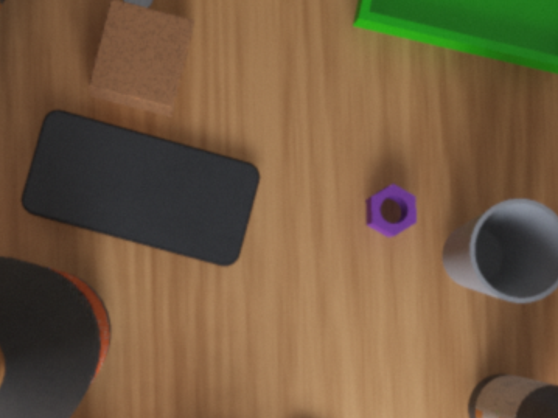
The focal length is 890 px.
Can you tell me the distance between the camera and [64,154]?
24.15 inches

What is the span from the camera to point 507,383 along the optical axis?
2.015 ft

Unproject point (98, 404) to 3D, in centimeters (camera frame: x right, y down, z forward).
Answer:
(-12.7, 13.8, 60.8)

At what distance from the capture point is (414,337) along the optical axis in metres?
0.647

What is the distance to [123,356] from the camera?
2.015ft

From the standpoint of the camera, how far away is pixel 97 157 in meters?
0.617

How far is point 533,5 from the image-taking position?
68.2 cm

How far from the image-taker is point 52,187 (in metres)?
0.610

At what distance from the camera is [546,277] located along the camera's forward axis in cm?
59.5

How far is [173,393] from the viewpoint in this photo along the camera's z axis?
2.024ft
